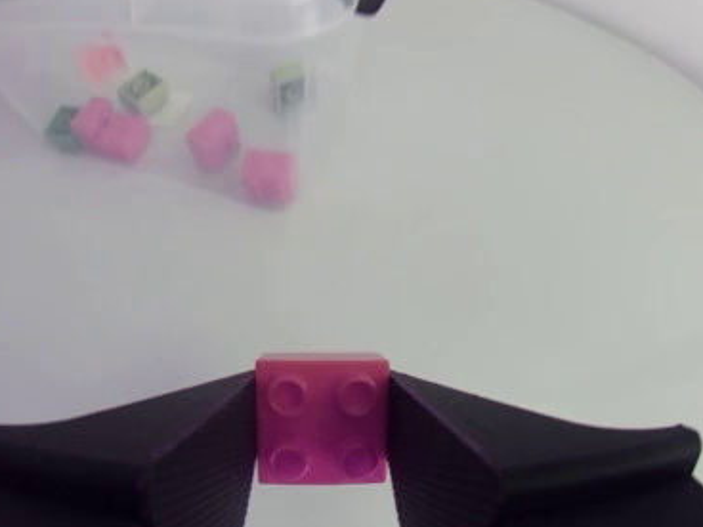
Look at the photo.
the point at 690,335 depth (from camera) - 27.1 cm
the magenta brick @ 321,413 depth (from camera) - 9.6 cm
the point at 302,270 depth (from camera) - 27.0 cm
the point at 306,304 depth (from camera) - 26.1 cm
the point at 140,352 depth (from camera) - 24.0 cm
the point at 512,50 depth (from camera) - 38.8 cm
